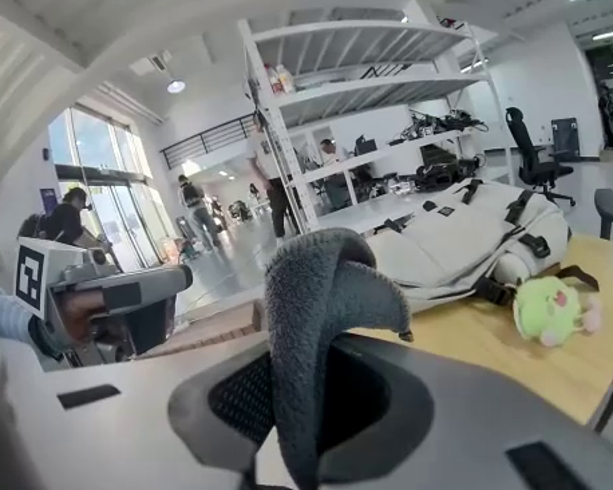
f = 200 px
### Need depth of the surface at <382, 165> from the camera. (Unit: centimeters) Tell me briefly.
Roughly 464.3 centimetres from the viewpoint.

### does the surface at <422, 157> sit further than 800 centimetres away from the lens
Nope.

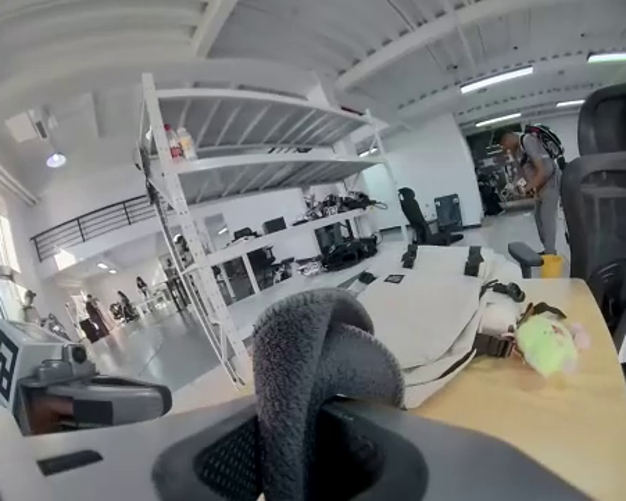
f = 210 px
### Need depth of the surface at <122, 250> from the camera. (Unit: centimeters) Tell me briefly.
Roughly 432.4 centimetres from the viewpoint.

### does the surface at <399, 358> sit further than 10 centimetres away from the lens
Yep.

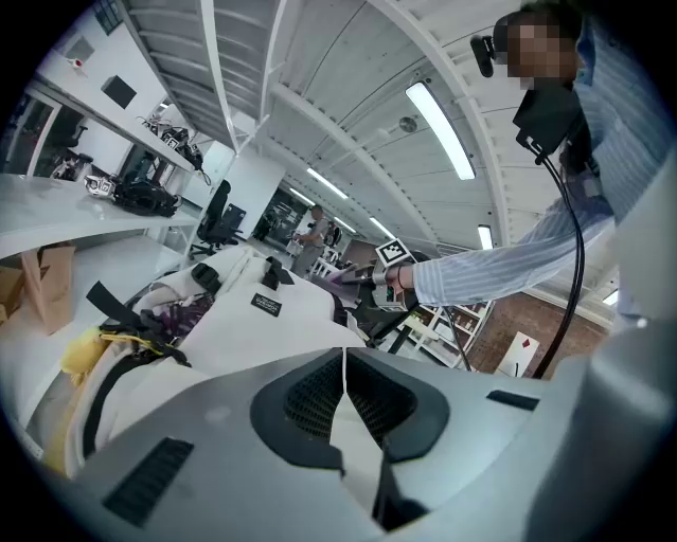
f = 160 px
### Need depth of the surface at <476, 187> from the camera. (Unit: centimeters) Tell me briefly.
Roughly 175.2 centimetres from the viewpoint.

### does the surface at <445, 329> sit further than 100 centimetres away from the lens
Yep.

